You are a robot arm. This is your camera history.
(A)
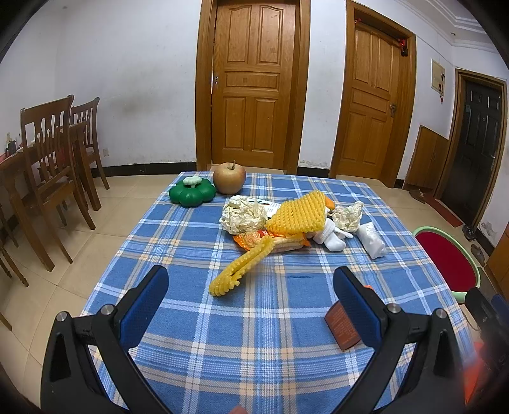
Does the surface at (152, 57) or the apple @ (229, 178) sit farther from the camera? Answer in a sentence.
The surface at (152, 57) is farther.

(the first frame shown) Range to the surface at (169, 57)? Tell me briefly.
Approximately 1.23 m.

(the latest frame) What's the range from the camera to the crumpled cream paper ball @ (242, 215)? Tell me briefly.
0.28 m, roughly.

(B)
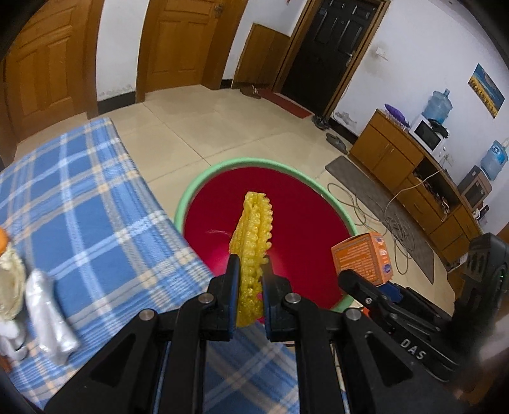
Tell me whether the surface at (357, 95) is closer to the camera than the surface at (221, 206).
no

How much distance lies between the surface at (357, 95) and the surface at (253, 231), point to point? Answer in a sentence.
It comes to 2.41 m.

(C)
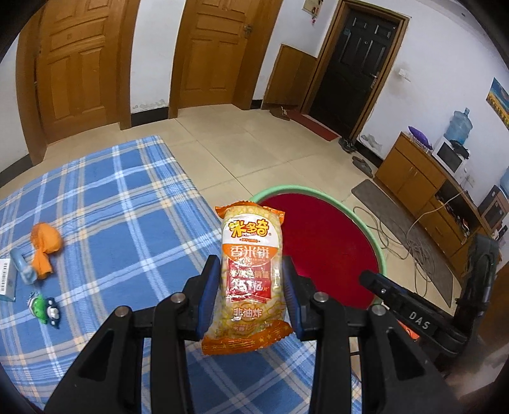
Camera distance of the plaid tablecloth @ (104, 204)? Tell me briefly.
Around 0.20 m.

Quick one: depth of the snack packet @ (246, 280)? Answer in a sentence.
That's 0.10 m.

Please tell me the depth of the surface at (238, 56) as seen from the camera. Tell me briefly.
Depth: 1.63 m.

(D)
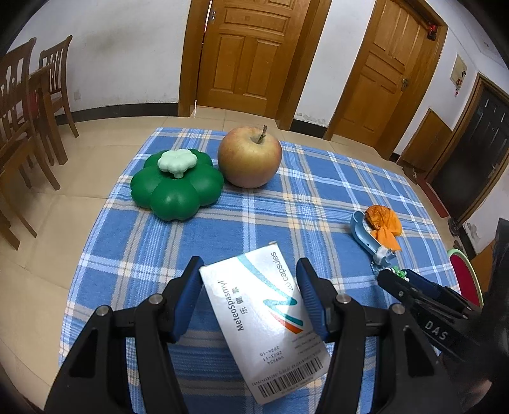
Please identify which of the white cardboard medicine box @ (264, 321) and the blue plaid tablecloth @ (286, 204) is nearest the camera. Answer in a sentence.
That would be the white cardboard medicine box.

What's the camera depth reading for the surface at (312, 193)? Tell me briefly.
About 0.24 m from the camera.

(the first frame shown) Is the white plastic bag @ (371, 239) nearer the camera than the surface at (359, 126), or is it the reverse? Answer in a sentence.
The nearer one is the white plastic bag @ (371, 239).

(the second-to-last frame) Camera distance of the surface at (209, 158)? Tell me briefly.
1.25 m or so.

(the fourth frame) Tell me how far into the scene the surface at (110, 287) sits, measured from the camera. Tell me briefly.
Somewhere near 0.12 m.

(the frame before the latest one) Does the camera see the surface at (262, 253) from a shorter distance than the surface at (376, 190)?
yes

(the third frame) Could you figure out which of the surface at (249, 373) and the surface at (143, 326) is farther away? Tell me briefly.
Farther: the surface at (249, 373)

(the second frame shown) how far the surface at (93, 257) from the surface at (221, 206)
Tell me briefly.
Straight line: 0.21 m.

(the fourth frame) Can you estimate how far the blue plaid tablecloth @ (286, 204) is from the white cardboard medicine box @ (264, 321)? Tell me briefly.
Estimated: 0.15 m.

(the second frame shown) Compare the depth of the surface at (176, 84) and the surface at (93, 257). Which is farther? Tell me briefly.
The surface at (176, 84), by depth.

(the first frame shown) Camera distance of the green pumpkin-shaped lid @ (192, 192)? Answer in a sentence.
That's 0.36 m.

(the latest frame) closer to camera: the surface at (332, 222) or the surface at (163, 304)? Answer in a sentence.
The surface at (163, 304) is in front.

